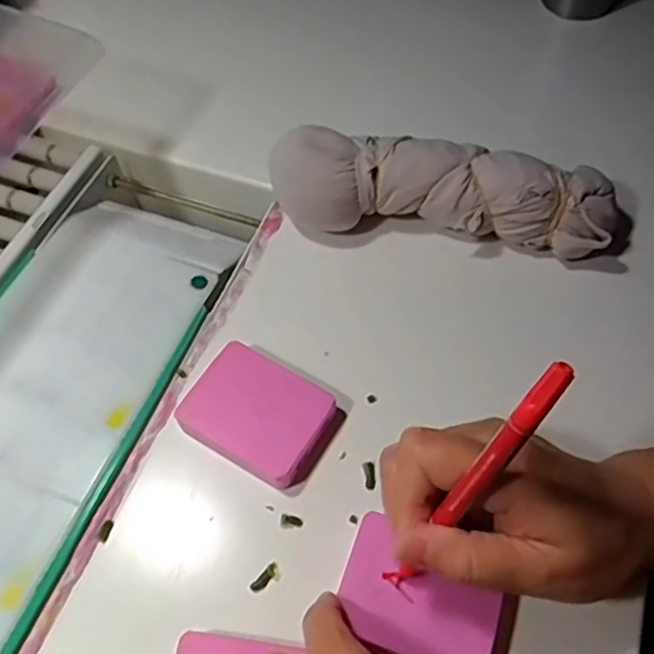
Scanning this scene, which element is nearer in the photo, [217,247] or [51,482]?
[51,482]

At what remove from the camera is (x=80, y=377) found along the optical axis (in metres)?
0.35

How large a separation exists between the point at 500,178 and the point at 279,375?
17.3 cm

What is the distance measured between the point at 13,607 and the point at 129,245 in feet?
0.69

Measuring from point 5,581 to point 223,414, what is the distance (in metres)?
0.12

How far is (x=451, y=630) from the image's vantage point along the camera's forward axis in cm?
27.4

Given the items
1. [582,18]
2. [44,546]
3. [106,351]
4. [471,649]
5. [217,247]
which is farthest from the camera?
[582,18]

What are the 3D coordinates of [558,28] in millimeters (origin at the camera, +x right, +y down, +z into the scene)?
(194, -251, 531)

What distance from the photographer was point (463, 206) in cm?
37.5

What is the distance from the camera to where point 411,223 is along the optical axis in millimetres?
410

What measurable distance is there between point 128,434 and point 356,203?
18.4 cm

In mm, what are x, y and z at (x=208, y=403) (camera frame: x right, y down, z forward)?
(-61, 40, 327)

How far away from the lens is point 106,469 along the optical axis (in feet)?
1.07

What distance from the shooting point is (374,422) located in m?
0.34

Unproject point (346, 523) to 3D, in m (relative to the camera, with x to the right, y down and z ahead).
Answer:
(0.010, 0.098, 0.313)

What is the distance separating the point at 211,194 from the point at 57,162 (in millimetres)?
109

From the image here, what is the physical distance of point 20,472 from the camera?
32.0cm

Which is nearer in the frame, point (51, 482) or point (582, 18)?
point (51, 482)

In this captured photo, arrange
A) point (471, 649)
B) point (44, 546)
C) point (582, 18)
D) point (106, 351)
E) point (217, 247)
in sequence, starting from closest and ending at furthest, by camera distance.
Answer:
point (471, 649) < point (44, 546) < point (106, 351) < point (217, 247) < point (582, 18)

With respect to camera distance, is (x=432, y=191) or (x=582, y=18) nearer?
(x=432, y=191)

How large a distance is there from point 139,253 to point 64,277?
46mm

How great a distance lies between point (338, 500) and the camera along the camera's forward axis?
0.32m

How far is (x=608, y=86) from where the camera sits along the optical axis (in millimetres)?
560
